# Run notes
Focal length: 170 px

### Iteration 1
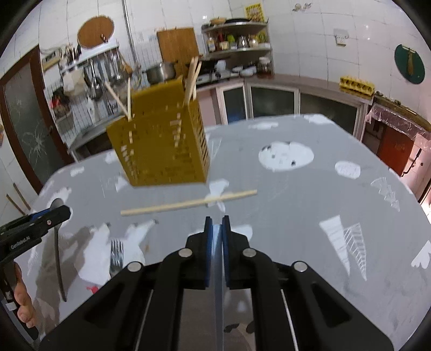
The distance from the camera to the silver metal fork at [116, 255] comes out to 19 cm.
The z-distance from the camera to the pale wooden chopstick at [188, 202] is 25 cm.
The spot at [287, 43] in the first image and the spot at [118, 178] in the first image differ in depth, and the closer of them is the spot at [118, 178] in the first image.

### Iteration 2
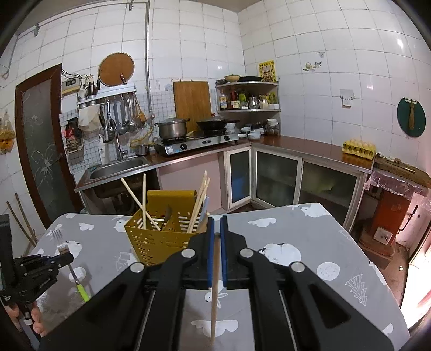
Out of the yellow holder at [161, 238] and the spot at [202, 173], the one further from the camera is the spot at [202, 173].
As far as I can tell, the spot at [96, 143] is 126 cm from the camera.
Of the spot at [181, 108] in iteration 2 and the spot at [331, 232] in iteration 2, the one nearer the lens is the spot at [331, 232] in iteration 2.
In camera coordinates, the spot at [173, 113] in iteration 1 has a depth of 21 cm.
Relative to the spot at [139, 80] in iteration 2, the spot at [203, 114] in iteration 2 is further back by 48 cm.
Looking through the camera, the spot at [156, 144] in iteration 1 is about 24 cm away.
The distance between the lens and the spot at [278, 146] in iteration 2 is 133 cm.
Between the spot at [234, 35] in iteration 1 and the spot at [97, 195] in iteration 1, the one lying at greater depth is the spot at [234, 35] in iteration 1.
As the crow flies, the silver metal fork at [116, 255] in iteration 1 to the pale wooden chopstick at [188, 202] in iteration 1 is 14 cm.
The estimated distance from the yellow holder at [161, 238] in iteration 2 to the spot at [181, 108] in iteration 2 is 163 cm.
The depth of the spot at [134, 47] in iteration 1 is 106 cm.
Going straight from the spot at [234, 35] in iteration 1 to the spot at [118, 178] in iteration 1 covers 201 cm.
